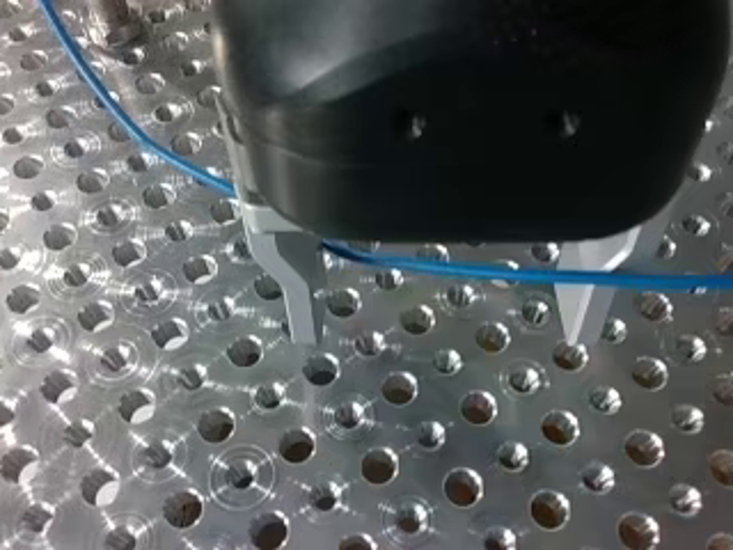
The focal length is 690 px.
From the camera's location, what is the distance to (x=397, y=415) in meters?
0.169

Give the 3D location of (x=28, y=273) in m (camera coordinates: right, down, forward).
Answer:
(-0.090, 0.000, 0.190)

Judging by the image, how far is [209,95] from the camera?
22.2 centimetres

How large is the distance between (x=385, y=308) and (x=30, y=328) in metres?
0.091

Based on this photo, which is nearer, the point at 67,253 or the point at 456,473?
the point at 456,473

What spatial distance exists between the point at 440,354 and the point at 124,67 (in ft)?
0.457

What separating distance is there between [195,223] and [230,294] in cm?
2.6

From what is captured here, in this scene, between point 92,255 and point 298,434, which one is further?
point 92,255

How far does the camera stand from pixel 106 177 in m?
0.207

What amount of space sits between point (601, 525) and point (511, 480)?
0.022 m

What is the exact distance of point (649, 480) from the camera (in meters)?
0.160

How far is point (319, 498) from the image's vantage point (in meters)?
0.162

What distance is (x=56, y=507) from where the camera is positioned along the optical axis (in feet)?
0.521

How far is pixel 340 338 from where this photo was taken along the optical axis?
17.9cm

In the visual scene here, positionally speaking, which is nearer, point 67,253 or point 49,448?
point 49,448

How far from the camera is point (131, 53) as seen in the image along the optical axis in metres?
0.233

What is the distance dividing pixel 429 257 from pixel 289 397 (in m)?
0.055

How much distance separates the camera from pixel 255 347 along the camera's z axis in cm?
18.1

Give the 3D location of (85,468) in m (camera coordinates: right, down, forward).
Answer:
(-0.065, 0.045, 0.163)

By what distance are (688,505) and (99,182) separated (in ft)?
0.586

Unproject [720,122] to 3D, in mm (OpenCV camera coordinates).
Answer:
(111, -48, 217)
